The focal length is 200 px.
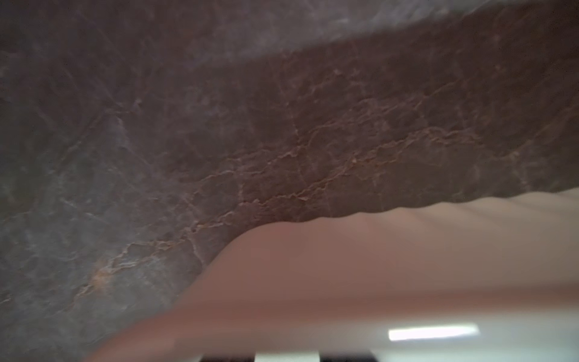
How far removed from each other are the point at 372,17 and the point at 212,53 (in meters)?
0.064

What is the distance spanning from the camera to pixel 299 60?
0.082 m

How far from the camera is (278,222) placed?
9.7cm

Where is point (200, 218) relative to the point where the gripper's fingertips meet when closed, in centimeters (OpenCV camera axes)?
(-4.3, -3.2, 0.5)

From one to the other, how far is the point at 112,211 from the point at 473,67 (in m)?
0.172

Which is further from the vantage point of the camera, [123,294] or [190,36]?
[123,294]

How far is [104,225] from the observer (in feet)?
0.352

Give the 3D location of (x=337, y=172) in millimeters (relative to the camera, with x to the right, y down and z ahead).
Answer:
(22, -3, 89)

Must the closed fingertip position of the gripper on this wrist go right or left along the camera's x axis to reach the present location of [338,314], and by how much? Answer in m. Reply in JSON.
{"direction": "right", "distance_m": 0.016}

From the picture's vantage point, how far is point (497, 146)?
80 millimetres

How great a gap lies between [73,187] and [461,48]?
184 millimetres

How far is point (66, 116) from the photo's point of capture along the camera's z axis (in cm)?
9.7

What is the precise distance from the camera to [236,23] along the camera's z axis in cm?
8.1

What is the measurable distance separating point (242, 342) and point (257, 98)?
8.4cm

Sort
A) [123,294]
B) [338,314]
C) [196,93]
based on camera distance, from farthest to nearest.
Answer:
[123,294], [196,93], [338,314]

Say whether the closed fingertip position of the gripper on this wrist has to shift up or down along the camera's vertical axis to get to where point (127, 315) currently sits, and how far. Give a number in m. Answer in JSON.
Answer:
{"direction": "down", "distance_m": 0.024}

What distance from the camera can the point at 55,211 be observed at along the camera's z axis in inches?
4.27

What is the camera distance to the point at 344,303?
0.069 meters

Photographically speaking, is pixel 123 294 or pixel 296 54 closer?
pixel 296 54

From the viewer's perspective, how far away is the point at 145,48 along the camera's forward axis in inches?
3.41

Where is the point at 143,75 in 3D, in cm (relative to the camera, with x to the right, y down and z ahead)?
(-6.3, -4.3, 8.9)

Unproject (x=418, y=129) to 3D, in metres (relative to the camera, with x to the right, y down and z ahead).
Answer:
(0.053, -0.019, 0.082)

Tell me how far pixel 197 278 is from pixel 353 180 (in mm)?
92

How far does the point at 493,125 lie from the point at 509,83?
1.4 cm

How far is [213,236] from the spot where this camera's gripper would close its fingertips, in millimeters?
45

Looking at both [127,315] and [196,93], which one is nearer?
[196,93]

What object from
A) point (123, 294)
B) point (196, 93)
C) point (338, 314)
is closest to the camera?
point (338, 314)
